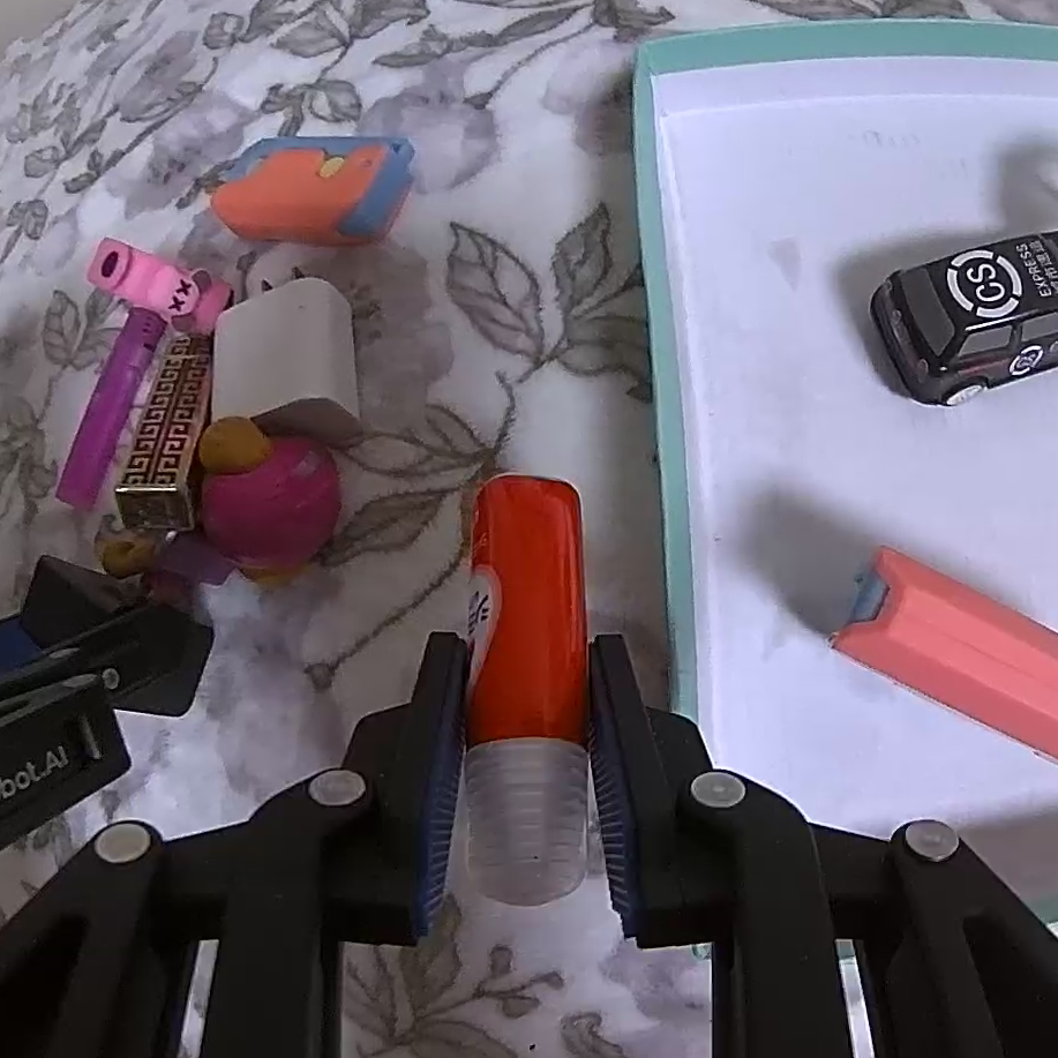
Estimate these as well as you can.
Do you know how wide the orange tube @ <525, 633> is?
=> 0.018 metres
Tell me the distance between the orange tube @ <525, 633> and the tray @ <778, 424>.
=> 0.093 metres
